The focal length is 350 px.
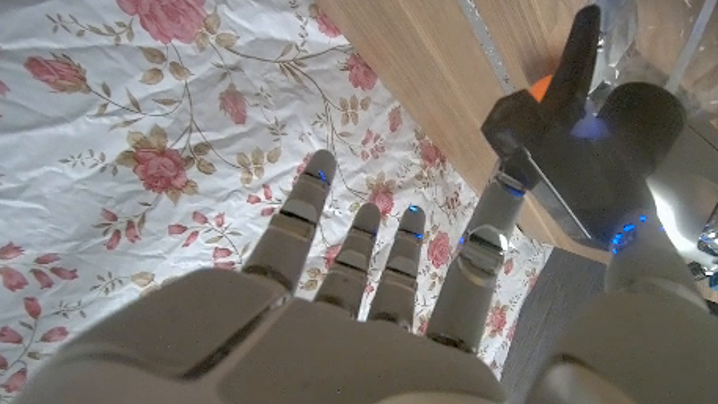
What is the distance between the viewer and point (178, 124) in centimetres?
50.3

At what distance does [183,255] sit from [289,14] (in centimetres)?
34.0

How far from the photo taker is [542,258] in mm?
957

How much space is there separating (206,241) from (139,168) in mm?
111

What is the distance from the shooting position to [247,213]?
55.3cm

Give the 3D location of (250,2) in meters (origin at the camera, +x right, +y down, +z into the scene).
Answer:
(-0.134, -0.237, 0.520)

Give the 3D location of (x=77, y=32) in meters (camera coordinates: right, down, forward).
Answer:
(-0.282, -0.157, 0.441)

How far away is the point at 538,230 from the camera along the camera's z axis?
2.666 ft

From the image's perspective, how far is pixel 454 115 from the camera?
588 mm

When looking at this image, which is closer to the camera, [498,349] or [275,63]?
[275,63]

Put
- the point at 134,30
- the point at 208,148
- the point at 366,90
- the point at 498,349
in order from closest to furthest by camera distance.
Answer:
the point at 134,30 → the point at 208,148 → the point at 366,90 → the point at 498,349

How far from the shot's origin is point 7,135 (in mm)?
426

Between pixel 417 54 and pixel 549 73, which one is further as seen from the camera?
pixel 417 54

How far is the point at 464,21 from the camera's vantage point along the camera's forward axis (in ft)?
1.309

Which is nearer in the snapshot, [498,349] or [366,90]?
[366,90]

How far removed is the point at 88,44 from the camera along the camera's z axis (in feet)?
1.468

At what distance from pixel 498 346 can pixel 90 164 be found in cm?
94.0

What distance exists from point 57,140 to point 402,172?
464 millimetres

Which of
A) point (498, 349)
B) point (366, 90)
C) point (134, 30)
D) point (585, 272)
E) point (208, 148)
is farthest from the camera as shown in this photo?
point (585, 272)

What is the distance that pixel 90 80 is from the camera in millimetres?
453

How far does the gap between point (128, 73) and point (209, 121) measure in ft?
0.292

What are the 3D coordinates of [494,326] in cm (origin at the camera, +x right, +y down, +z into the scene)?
(38.3, 32.5, 92.3)

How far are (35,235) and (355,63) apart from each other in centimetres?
45.3
